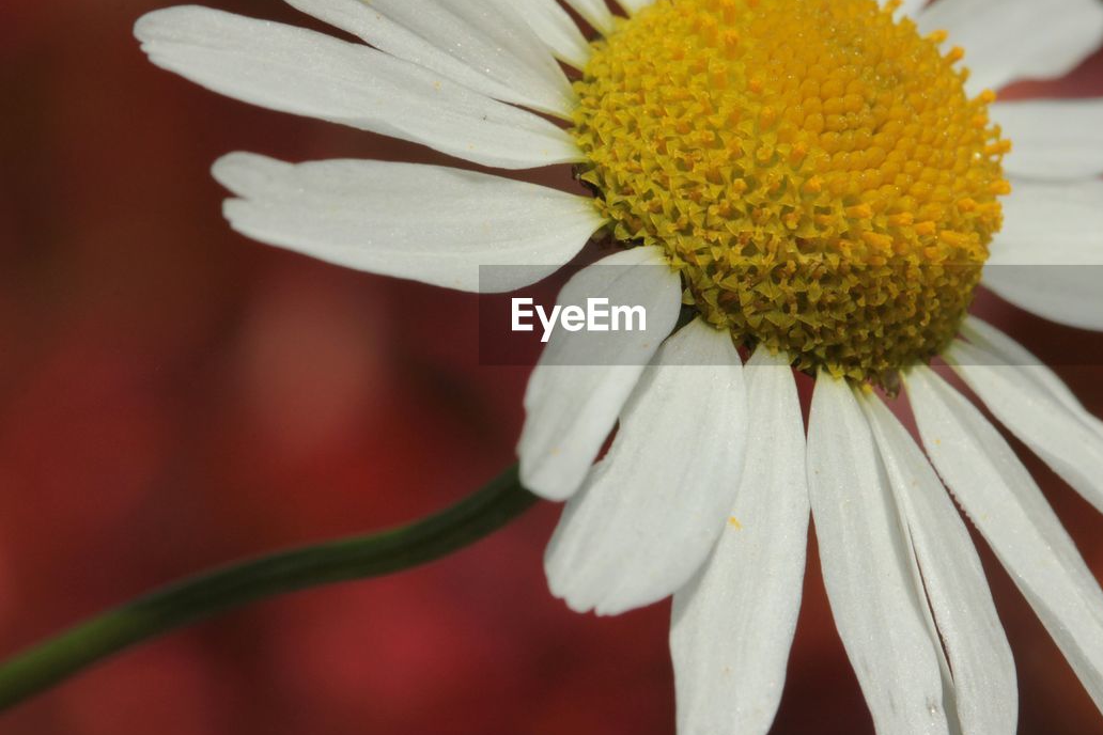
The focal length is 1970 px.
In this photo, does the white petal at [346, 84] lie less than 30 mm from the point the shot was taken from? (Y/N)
N
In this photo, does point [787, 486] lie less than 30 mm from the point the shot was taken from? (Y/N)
N
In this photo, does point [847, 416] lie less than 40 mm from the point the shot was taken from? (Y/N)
N
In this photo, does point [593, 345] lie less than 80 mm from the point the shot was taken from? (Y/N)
Y
